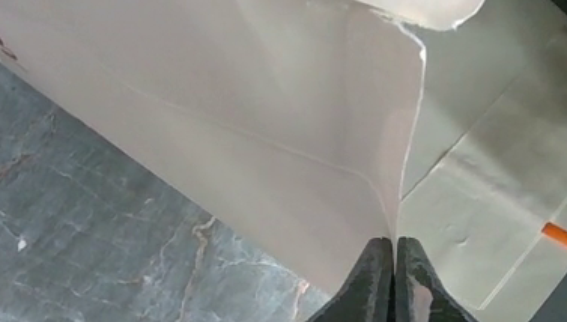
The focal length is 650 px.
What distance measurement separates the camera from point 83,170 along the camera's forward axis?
0.337 metres

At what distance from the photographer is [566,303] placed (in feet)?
1.414

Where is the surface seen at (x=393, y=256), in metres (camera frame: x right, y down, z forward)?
(0.022, 0.019, 0.127)

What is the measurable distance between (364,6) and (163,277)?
26.0 centimetres

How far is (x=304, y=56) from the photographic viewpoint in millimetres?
128

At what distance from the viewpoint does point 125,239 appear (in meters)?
0.340

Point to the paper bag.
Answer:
(205, 30)

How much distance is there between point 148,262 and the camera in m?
0.343

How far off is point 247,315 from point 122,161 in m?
0.103

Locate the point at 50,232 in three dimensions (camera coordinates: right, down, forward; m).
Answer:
(-0.107, 0.034, 0.329)

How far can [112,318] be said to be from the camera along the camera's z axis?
0.335 meters

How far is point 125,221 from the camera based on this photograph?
34.1cm

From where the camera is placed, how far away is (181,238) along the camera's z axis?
1.146ft

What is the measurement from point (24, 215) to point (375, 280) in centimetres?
25.4
